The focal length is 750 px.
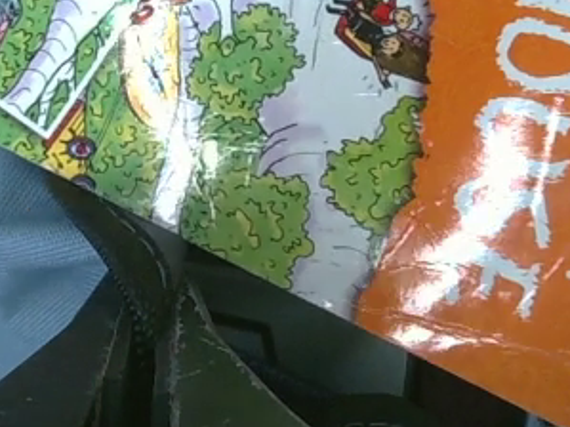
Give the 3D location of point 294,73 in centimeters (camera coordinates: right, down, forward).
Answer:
(0.2, -2.5, 13.4)

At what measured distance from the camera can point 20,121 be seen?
0.143 meters

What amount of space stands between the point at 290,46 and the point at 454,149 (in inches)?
1.33

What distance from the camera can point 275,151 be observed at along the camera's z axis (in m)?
0.138

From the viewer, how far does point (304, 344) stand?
347mm

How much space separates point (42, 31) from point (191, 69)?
0.032 meters

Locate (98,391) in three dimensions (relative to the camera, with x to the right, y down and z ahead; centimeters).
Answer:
(-2.1, 2.0, 8.2)

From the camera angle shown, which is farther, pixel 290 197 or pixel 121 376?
pixel 290 197

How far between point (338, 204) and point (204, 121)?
0.029 m

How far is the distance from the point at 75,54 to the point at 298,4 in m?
0.045

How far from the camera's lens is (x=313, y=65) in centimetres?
13.3

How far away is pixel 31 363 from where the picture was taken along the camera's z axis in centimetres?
9.0

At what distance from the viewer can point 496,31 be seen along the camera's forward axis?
0.408ft

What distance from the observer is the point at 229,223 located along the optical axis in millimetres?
140

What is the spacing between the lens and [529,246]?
0.129m

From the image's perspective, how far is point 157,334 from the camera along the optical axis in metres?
0.103

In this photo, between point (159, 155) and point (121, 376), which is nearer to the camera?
point (121, 376)

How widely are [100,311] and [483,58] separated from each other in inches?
2.92

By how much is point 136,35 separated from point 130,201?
0.032 m

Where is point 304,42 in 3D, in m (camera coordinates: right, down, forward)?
(0.003, -0.031, 0.133)

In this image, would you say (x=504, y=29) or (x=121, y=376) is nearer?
(x=121, y=376)
